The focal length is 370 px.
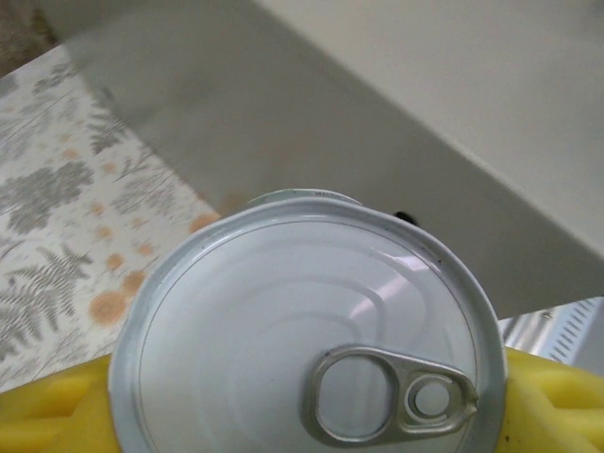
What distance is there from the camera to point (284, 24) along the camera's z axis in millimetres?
156

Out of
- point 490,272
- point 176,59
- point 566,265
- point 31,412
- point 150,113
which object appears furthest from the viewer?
point 150,113

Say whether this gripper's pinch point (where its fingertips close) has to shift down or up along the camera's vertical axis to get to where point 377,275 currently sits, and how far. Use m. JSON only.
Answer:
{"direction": "up", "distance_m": 0.025}

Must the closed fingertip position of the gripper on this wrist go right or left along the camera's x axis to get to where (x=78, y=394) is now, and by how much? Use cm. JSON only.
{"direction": "left", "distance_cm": 4.3}

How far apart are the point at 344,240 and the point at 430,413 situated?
0.037 m

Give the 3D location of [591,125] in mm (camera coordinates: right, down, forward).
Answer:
(117, -41, 149)

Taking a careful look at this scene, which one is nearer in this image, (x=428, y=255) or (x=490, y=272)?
(x=428, y=255)

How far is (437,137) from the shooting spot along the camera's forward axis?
14.1 centimetres

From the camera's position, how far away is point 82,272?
0.445 metres

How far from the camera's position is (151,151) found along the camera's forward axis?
0.516 m

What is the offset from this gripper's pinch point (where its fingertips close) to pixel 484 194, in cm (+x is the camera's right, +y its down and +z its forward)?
(6.9, -4.7, 5.0)

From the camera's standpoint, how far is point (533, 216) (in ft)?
0.442

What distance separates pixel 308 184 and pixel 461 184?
11.3 centimetres

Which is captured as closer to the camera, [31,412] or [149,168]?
[31,412]

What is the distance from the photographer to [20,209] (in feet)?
1.531

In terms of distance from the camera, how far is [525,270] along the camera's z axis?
0.514 ft

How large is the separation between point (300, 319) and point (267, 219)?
0.066 feet

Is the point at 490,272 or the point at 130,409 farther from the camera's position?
the point at 490,272

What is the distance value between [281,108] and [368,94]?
65mm

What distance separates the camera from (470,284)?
0.228 ft

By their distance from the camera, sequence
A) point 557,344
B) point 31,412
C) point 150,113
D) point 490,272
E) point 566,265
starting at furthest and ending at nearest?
point 557,344 > point 150,113 > point 490,272 > point 566,265 > point 31,412

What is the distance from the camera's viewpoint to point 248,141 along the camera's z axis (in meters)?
0.261

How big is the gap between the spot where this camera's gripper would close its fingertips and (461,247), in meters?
0.113

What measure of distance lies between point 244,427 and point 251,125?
8.02 inches

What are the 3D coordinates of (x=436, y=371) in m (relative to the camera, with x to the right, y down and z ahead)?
(0.025, 0.028, 0.071)

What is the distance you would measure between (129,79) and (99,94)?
18.2 centimetres

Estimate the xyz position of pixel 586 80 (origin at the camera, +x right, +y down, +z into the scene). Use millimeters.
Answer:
(123, -64, 159)
